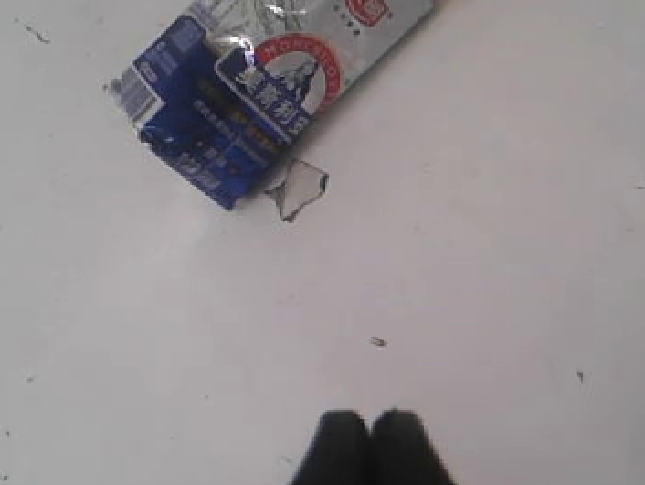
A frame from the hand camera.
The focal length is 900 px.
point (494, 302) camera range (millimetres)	239
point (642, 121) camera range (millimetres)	240
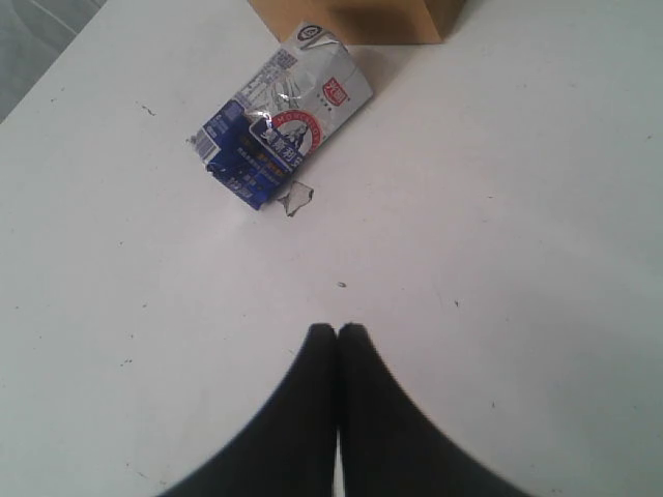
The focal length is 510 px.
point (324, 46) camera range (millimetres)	268
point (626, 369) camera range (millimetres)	166
